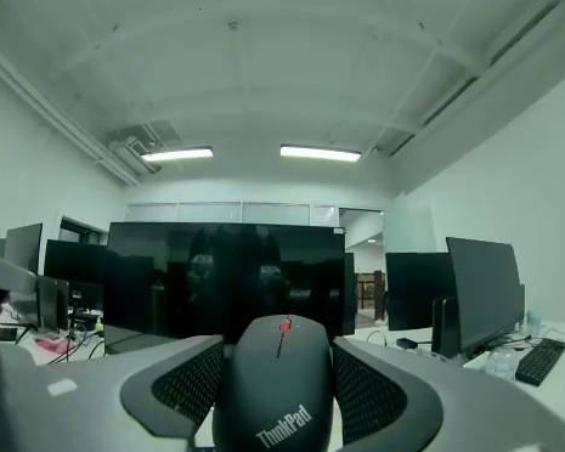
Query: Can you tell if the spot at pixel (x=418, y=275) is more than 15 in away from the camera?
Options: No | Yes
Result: Yes
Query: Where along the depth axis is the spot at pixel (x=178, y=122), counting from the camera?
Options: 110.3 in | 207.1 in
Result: 110.3 in
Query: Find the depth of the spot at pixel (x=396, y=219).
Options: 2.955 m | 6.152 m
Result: 2.955 m
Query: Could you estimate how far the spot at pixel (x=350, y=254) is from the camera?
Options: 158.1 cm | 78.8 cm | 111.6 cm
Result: 78.8 cm
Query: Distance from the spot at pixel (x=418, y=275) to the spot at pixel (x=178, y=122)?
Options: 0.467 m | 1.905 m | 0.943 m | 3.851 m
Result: 3.851 m
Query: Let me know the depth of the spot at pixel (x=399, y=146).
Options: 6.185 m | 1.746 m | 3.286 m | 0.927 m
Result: 3.286 m
